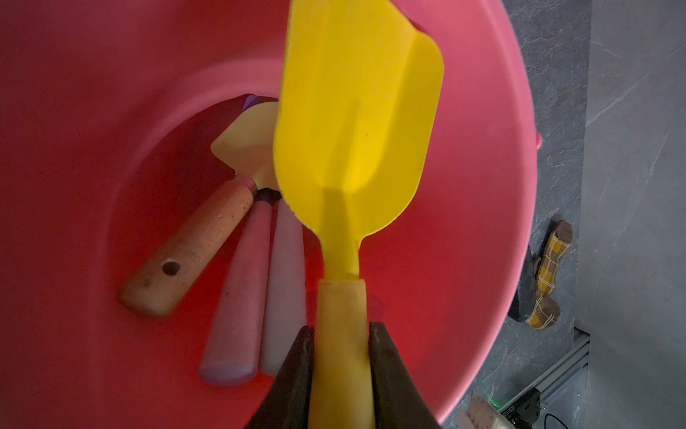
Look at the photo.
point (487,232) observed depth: 12.5 cm
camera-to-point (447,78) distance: 11.5 cm
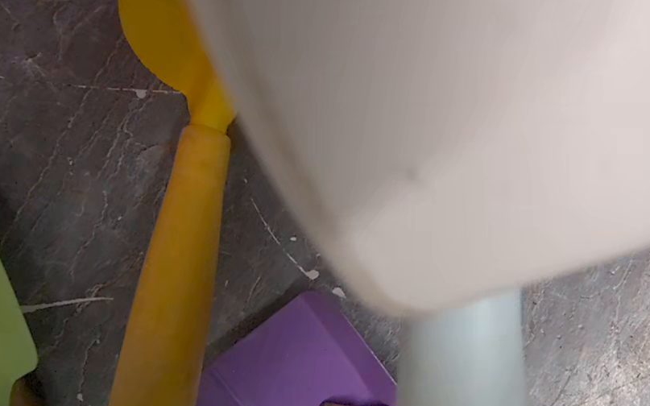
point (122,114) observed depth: 23.9 cm
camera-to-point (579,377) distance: 19.4 cm
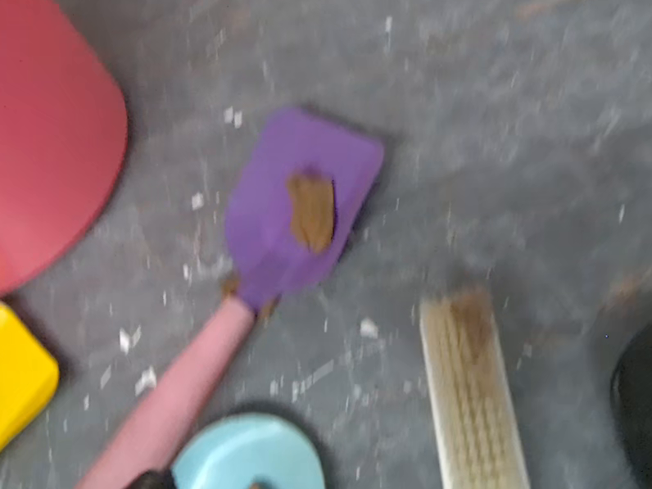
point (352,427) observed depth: 26.0 cm
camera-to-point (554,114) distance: 28.1 cm
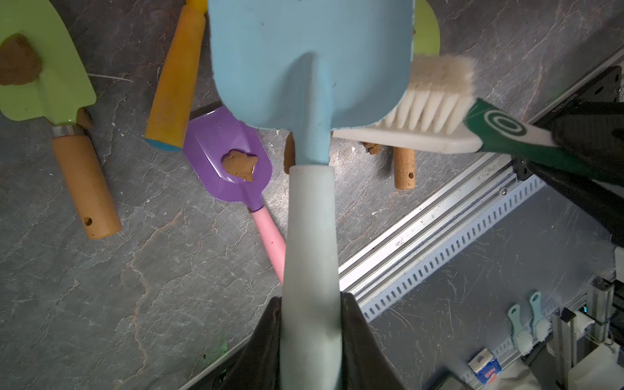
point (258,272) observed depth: 27.5 cm
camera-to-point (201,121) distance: 20.0 cm
